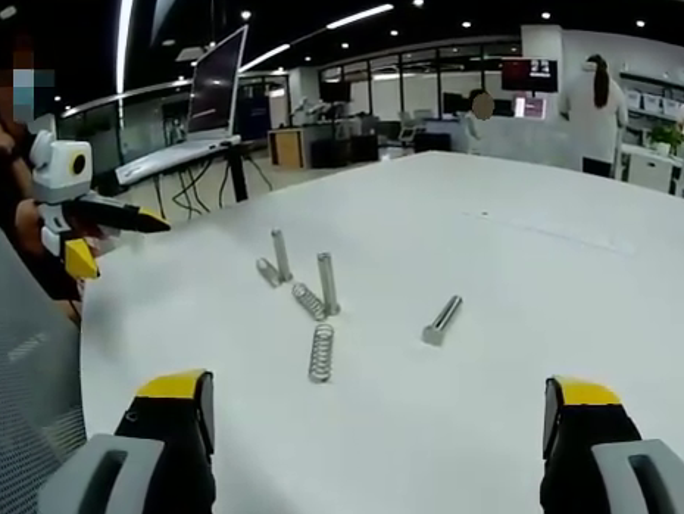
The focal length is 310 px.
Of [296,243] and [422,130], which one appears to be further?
[422,130]

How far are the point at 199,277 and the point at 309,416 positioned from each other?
0.865ft

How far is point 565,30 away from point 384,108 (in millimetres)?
4052

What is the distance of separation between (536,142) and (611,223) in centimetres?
80.1

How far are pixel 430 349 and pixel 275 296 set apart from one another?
17.0cm

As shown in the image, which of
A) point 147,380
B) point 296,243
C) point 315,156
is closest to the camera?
point 147,380

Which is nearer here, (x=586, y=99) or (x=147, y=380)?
(x=147, y=380)

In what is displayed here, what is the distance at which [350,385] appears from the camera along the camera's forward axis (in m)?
0.21

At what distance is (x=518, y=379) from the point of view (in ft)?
0.60

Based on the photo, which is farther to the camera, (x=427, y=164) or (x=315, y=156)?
(x=315, y=156)

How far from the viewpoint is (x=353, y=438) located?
0.17 metres

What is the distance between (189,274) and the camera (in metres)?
0.39

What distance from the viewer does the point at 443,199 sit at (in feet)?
1.87

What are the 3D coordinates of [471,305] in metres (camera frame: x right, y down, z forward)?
(0.120, 0.046, 0.271)

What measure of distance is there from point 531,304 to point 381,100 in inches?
254.96

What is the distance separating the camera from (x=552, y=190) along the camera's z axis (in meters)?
0.59

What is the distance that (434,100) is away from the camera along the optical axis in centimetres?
544.4

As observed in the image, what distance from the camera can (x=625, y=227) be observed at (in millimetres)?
372

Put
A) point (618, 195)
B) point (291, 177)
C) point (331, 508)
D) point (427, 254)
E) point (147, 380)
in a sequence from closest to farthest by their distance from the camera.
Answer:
point (331, 508)
point (147, 380)
point (427, 254)
point (618, 195)
point (291, 177)

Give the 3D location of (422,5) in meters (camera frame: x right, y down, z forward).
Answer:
(1.197, -4.057, 3.684)

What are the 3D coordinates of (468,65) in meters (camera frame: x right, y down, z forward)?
(2.369, -3.701, 4.827)

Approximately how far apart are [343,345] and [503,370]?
127mm

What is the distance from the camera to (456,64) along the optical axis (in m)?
4.93
